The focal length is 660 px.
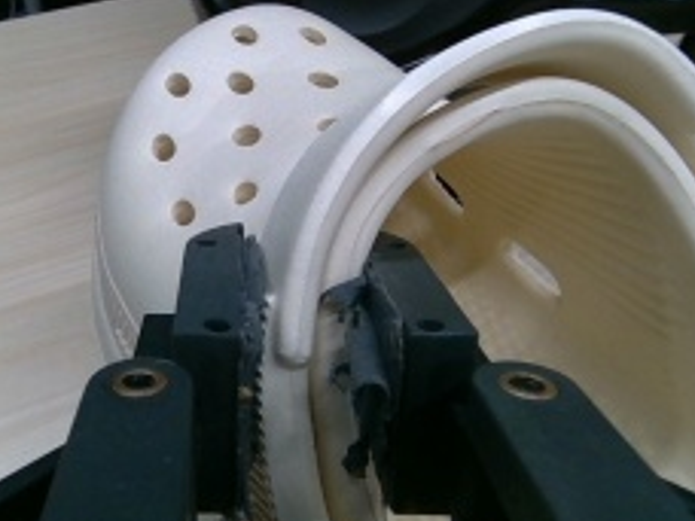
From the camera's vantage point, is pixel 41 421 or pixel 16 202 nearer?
pixel 41 421

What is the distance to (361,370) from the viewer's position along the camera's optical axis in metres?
0.083

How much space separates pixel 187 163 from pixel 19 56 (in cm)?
38.6

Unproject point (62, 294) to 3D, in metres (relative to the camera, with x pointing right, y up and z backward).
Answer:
(-0.136, -0.016, -0.299)

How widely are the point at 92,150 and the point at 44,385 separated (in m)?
0.170

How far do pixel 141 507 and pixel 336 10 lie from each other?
25.6 centimetres

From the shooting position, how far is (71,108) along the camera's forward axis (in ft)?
1.345

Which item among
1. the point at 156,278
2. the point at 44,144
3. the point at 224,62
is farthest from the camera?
the point at 44,144

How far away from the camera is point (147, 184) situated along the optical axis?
0.149 m

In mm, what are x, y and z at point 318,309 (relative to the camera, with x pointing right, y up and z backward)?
(-4, -7, -91)

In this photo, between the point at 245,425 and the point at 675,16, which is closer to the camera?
the point at 245,425

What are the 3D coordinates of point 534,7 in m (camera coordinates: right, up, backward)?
(0.079, 0.109, -0.299)

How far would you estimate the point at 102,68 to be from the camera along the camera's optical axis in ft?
1.470

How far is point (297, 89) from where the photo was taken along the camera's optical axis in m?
0.163

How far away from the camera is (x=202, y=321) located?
0.260 feet

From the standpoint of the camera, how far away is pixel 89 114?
0.406 meters

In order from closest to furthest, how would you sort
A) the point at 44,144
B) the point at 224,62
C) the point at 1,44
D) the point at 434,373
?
the point at 434,373 → the point at 224,62 → the point at 44,144 → the point at 1,44

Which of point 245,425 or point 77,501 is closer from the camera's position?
point 77,501

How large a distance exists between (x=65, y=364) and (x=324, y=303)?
22.0 centimetres

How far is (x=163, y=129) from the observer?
157mm

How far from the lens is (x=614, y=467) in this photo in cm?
6.4

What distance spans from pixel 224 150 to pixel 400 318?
84 mm

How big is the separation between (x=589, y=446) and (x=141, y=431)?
43mm
